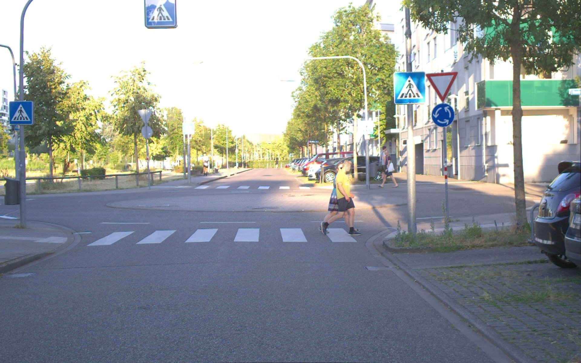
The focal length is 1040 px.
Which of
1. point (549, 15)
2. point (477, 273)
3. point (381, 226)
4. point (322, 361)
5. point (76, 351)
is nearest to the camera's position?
point (322, 361)

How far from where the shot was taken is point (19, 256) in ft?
57.4

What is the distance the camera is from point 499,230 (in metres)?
22.0

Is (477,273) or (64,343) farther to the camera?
(477,273)

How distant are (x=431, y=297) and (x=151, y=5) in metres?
15.8

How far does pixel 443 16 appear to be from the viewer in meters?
17.7

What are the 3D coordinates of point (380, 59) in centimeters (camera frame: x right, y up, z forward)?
(466, 595, 5246)

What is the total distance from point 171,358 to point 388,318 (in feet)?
9.40

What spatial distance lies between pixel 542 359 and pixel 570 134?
43.1m

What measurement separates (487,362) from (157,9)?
19718 millimetres

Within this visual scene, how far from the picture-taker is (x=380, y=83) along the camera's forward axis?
181 ft

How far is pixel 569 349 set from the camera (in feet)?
28.0

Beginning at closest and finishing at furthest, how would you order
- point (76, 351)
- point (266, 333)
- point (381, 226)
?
point (76, 351), point (266, 333), point (381, 226)

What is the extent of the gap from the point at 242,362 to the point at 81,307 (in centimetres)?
396

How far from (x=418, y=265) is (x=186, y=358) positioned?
26.3 ft

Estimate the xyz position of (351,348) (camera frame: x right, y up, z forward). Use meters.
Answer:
(0.54, -1.45, 8.83)

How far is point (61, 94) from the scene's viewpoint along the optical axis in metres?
48.1

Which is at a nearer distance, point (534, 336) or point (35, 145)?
point (534, 336)

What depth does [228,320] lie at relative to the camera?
33.9ft

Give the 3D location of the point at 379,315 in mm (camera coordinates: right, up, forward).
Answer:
(951, -1419, 10798)

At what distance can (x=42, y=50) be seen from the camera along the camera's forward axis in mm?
48575

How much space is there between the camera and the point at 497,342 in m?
9.09

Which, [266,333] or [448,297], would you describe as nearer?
[266,333]
